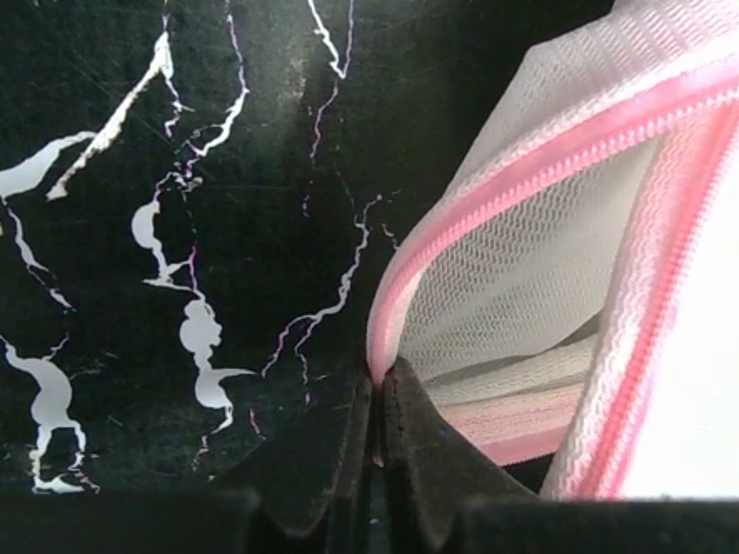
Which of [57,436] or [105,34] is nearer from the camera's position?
[105,34]

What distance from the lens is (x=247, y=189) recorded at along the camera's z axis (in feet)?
0.467

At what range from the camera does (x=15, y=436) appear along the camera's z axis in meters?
0.155

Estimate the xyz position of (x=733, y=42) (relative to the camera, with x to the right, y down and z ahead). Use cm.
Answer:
(4.9, -3.1, 9.5)

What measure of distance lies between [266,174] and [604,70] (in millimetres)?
67

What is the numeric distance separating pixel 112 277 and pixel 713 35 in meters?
0.113

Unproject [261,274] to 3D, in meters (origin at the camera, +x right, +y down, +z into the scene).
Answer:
(-0.023, 0.000, 0.152)

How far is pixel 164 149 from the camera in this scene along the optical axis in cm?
13.5

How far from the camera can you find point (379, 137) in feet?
0.473

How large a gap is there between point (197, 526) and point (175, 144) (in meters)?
0.111

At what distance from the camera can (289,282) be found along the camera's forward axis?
0.155 m

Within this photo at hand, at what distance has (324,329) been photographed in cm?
16.2

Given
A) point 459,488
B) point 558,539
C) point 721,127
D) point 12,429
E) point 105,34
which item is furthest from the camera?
point 12,429

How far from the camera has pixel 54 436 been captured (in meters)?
0.157

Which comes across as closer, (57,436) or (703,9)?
(703,9)

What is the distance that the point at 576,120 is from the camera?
0.331ft

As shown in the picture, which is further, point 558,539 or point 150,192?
point 150,192

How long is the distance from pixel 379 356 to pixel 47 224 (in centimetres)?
6.6

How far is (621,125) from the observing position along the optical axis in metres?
0.099

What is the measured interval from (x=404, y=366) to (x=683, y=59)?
69 mm

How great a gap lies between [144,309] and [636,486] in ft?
0.326

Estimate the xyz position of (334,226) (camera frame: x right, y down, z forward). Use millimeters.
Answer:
(-7, -11, 151)

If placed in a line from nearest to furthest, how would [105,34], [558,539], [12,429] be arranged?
[558,539]
[105,34]
[12,429]
